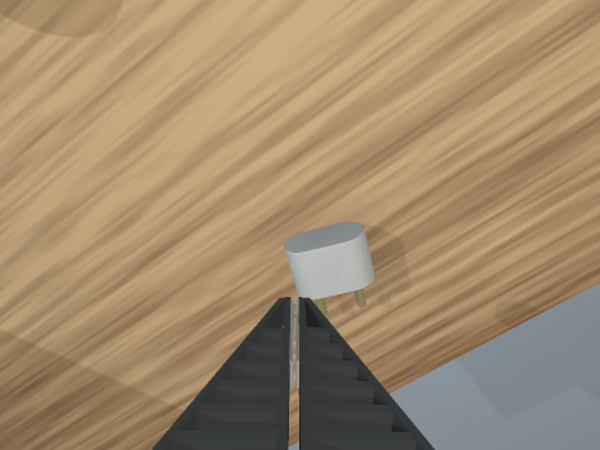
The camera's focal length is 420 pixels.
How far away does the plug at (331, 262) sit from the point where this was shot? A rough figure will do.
Approx. 181 millimeters.
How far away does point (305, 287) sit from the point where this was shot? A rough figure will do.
Approx. 187 millimeters.
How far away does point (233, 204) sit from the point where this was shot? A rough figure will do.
Approx. 193 millimeters.
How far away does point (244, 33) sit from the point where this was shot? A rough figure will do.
Approx. 164 millimeters.
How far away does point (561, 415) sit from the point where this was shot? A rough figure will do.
Approx. 1511 millimeters.
